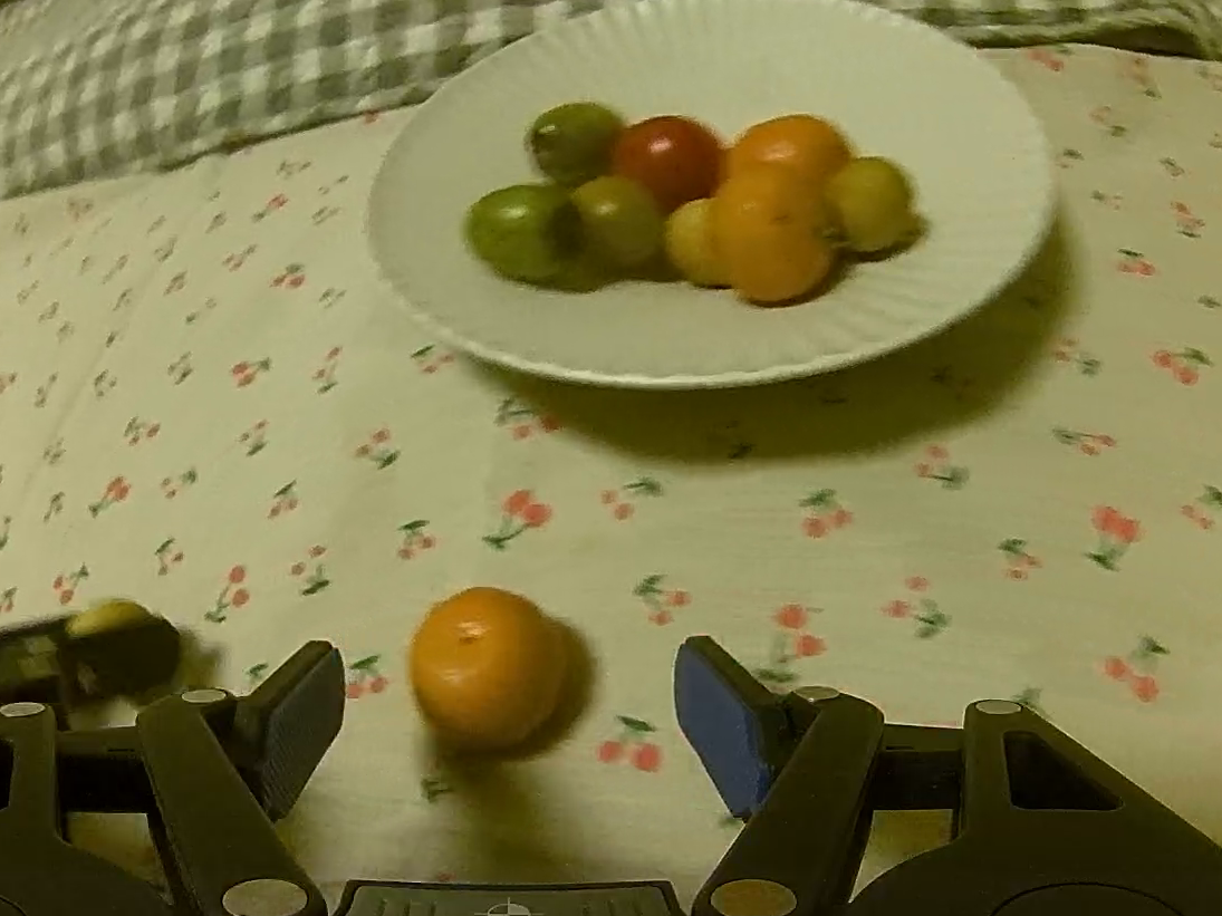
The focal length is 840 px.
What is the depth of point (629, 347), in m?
0.20
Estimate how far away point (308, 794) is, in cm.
18.0
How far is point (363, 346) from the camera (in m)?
0.26
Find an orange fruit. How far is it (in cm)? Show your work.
Pixel: (489, 668)
Opposite edges: (487, 588), (487, 750)
Size in pixels = 750 − 588 = 162 px
Physical size ≈ 3.5 cm
Depth = focal length × physical size / size in pixels = 840 × 3.5 / 162 = 18.1 cm
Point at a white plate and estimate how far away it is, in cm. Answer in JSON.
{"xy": [935, 55], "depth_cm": 23.4}
